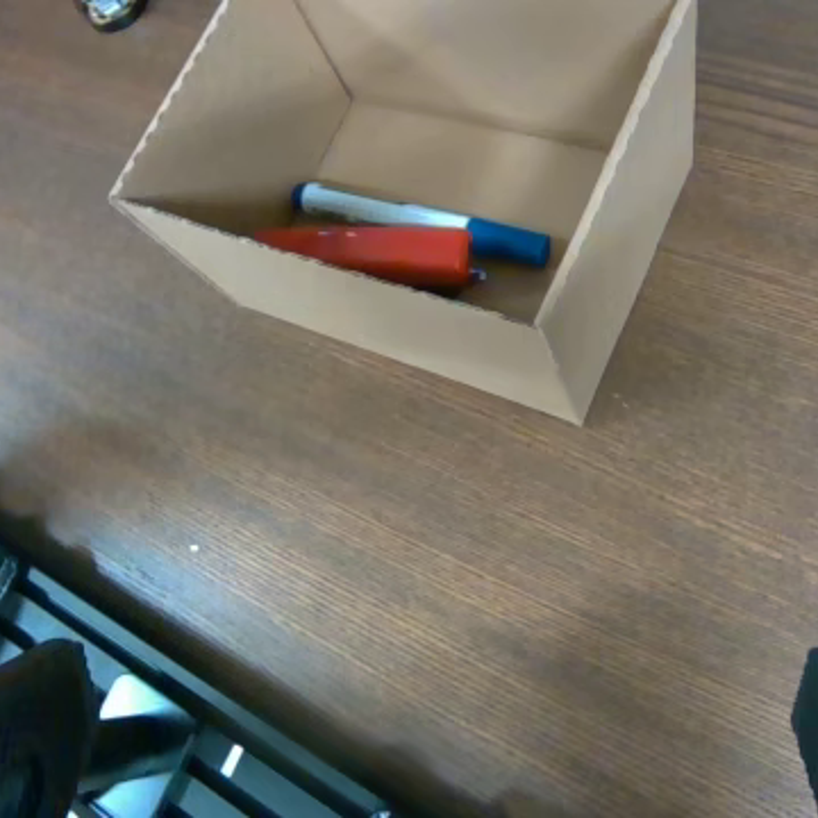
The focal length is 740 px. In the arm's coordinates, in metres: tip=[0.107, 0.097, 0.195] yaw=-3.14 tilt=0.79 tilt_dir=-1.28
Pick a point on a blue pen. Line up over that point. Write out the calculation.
Blue pen: at (496, 239)
Spot straight below the gripper: (599, 660)
Error right in the image: about -0.036 m
Error up in the image: about 0.182 m
Image right, in the arm's axes = (cos(yaw), sin(yaw)) = (cos(-3.14), sin(-3.14)) = (-1.000, -0.002)
Image up, in the arm's axes = (-sin(yaw), cos(yaw)) = (0.002, -1.000)
Move = error right * image right + error up * image up = -0.036 * (-1.000, -0.002) + 0.182 * (0.002, -1.000) = (0.036, -0.182) m
Goal = tip + move = (0.107, 0.097) + (0.036, -0.182) = (0.143, -0.085) m
Length of the move = sqrt(0.036^2 + (-0.182)^2) = 0.186 m
Already lined up (within 0.02 m)? 0.186 >= 0.02, so no
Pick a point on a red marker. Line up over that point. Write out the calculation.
Red marker: at (416, 257)
Spot straight below the gripper: (599, 660)
Error right in the image: about -0.068 m
Error up in the image: about 0.167 m
Image right, in the arm's axes = (cos(yaw), sin(yaw)) = (cos(-3.14), sin(-3.14)) = (-1.000, -0.002)
Image up, in the arm's axes = (-sin(yaw), cos(yaw)) = (0.002, -1.000)
Move = error right * image right + error up * image up = -0.068 * (-1.000, -0.002) + 0.167 * (0.002, -1.000) = (0.068, -0.167) m
Goal = tip + move = (0.107, 0.097) + (0.068, -0.167) = (0.175, -0.070) m
Length of the move = sqrt(0.068^2 + (-0.167)^2) = 0.180 m
Already lined up (within 0.02 m)? 0.180 >= 0.02, so no
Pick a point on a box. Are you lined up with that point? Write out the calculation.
Box: at (491, 110)
Spot straight below the gripper: (599, 660)
Error right in the image: about -0.037 m
Error up in the image: about 0.256 m
Image right, in the arm's axes = (cos(yaw), sin(yaw)) = (cos(-3.14), sin(-3.14)) = (-1.000, -0.002)
Image up, in the arm's axes = (-sin(yaw), cos(yaw)) = (0.002, -1.000)
Move = error right * image right + error up * image up = -0.037 * (-1.000, -0.002) + 0.256 * (0.002, -1.000) = (0.038, -0.256) m
Goal = tip + move = (0.107, 0.097) + (0.038, -0.256) = (0.145, -0.159) m
Length of the move = sqrt(0.038^2 + (-0.256)^2) = 0.259 m
Lined up (within 0.02 m)? 0.259 >= 0.02, so no
